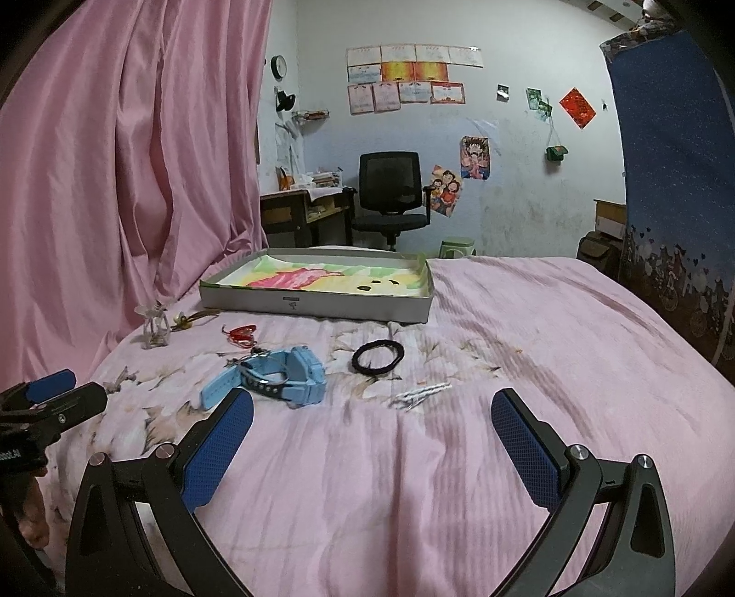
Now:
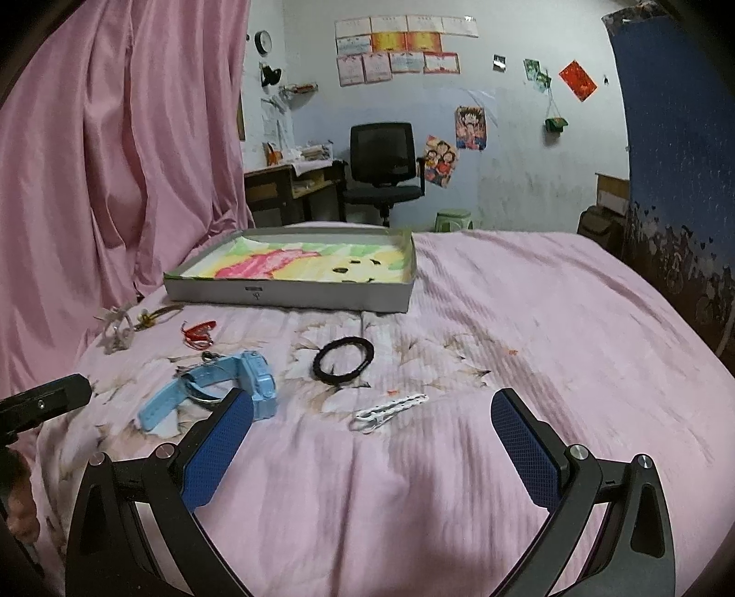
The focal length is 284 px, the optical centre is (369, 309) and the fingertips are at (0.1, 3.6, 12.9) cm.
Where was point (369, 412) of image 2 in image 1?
[406, 395]
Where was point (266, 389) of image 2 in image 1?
[318, 375]
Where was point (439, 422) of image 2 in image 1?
[464, 399]
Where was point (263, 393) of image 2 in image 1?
[316, 379]
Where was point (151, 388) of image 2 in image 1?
[204, 376]
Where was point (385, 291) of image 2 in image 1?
[409, 304]
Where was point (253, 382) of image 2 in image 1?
[306, 370]
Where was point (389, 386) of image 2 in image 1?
[418, 378]
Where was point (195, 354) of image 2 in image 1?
[241, 351]
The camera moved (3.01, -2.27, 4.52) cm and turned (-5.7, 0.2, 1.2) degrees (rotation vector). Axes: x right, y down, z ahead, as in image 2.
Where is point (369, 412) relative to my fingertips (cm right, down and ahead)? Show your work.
Match in image 1: (406, 395)
Lens distortion: small
With the camera's turn undone = (406, 395) rotated by (5.7, -0.2, -1.2) degrees = (406, 364)
Disparity in y = 364 − 412 = -48 px
Pixels from centre = 364 − 309 = 55 px
Depth = (focal length × move down − pixels from centre × move ahead) ÷ disparity = (284 × (-2.27) − 55 × 4.52) ÷ (-48) = (-644.68 − 248.6) ÷ (-48) = -893.28 ÷ (-48) = 18.6 cm
Right of the camera ≈ 0.0 cm
Down from the camera ≈ 7.1 cm
From the fingertips = (right, down, depth) − fingertips = (0.0, 7.1, 18.6) − (0.1, 3.6, 12.9) = (-0.1, 3.5, 5.7) cm
Between the fingers? no
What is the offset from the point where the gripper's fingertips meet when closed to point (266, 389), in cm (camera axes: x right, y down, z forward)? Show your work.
Match in image 1: (318, 375)
Lens distortion: too large to triangulate
Depth ≈ 18.3 cm
Right of the camera ≈ -7.2 cm
Down from the camera ≈ 5.6 cm
From the fingertips = (right, down, depth) − fingertips = (-7.2, 5.6, 18.3) − (0.1, 3.6, 12.9) = (-7.3, 2.0, 5.4) cm
Between the fingers? no
